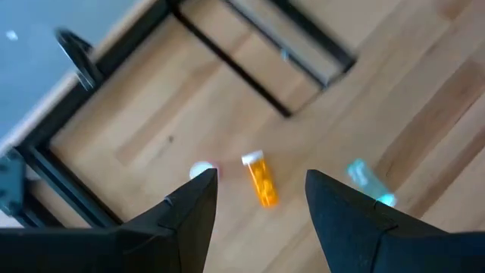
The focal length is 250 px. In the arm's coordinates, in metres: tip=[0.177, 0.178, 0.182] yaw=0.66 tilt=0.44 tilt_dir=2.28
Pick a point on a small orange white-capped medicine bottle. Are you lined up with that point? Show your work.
Small orange white-capped medicine bottle: at (261, 180)
Spot straight below the gripper: (257, 168)
Error right in the image ≈ 0.005 m
Error up in the image ≈ -0.014 m
Image right, in the arm's axes = (cos(yaw), sin(yaw)) = (cos(0.66), sin(0.66)) = (0.790, 0.613)
Image up, in the arm's axes = (-sin(yaw), cos(yaw)) = (-0.613, 0.790)
Move = error right · image right + error up · image up = 0.005 · (0.790, 0.613) + (-0.014) · (-0.613, 0.790) = (0.013, -0.008) m
Goal = tip + move = (0.177, 0.178) + (0.013, -0.008) = (0.190, 0.170) m
Distance to move = √(0.013² + (-0.008)²) = 0.015 m
Lined up (within 0.02 m)? 0.015 < 0.02, so yes
